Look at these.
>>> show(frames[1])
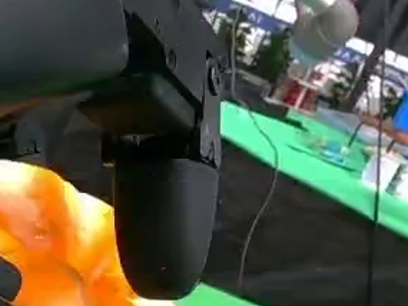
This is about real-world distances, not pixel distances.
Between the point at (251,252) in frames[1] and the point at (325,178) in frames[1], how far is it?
around 0.178 meters

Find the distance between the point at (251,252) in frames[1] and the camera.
around 0.992 meters

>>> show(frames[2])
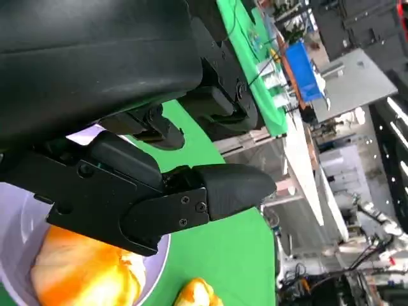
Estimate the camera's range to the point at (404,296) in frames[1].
around 1.005 meters

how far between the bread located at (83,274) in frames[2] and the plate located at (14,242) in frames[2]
around 0.062 meters

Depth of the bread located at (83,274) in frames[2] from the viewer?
around 0.193 meters

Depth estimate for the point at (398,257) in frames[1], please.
around 0.992 meters

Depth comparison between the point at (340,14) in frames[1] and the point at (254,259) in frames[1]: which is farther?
the point at (340,14) in frames[1]

